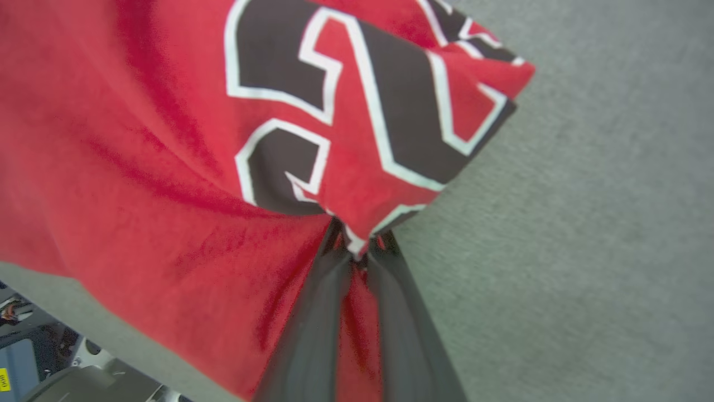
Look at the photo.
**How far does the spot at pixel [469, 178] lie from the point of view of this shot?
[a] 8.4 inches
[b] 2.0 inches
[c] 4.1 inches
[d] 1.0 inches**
c

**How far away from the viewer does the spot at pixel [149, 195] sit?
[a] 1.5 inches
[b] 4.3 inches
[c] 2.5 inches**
b

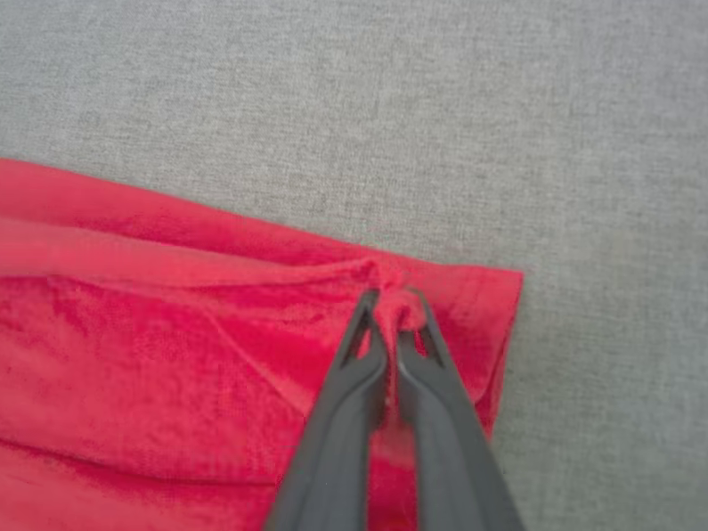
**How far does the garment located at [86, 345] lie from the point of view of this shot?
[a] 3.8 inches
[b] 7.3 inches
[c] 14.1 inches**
b

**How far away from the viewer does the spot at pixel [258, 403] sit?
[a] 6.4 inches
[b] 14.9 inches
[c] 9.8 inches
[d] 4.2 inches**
a

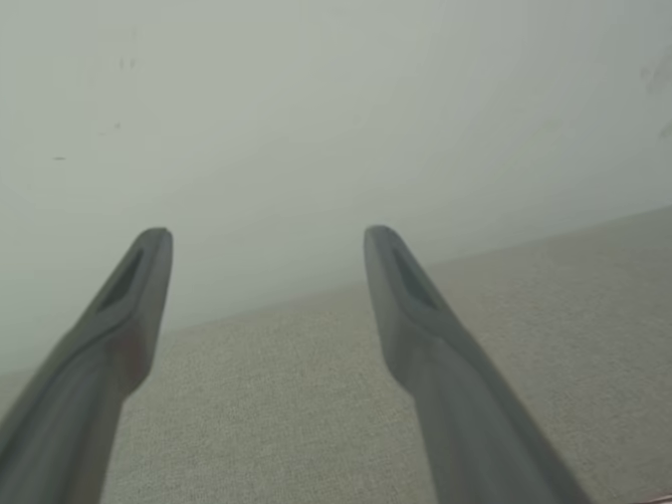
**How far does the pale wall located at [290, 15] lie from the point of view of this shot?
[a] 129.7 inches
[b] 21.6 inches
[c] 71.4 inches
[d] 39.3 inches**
b

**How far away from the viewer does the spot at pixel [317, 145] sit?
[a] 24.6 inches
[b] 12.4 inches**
a

